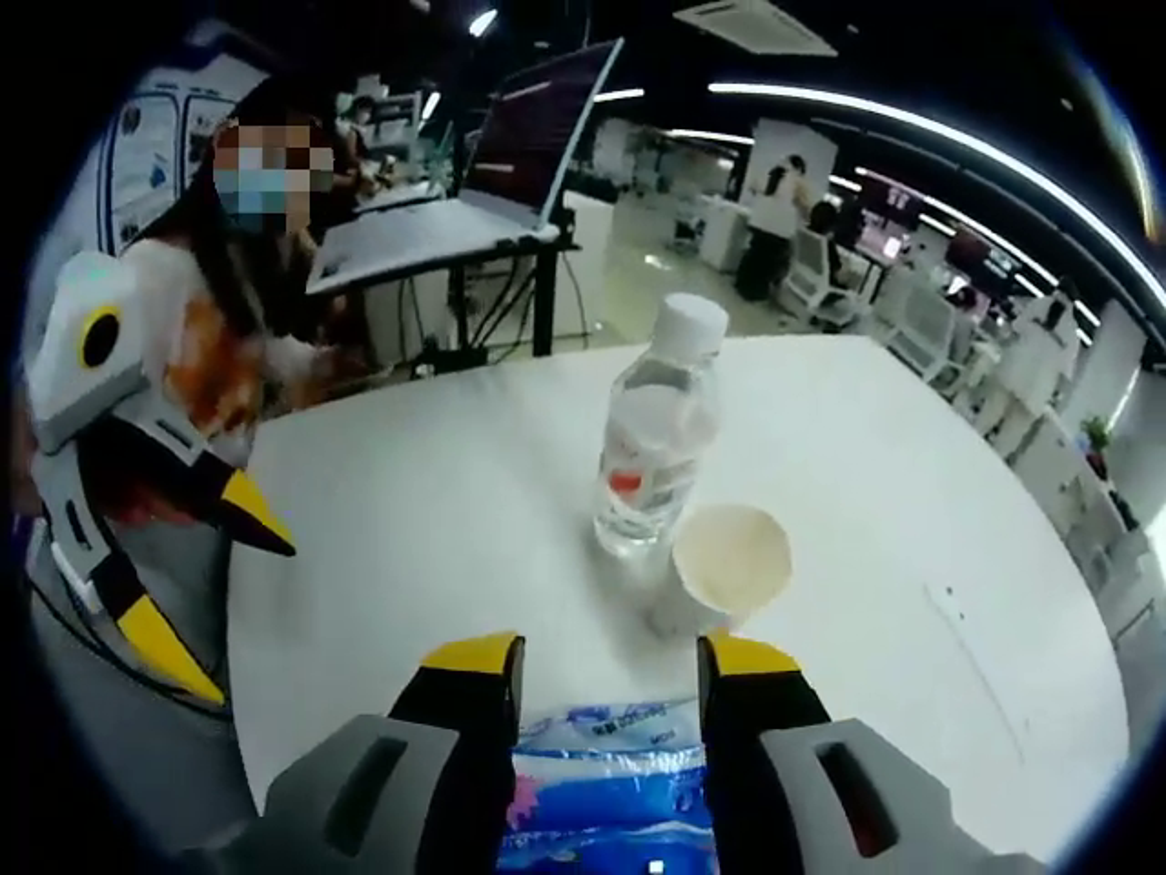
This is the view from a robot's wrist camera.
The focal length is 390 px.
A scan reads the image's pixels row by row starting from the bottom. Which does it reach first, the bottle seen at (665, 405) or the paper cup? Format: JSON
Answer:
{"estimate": "the paper cup"}
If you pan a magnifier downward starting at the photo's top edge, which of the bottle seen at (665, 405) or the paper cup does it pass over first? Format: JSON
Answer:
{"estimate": "the bottle"}
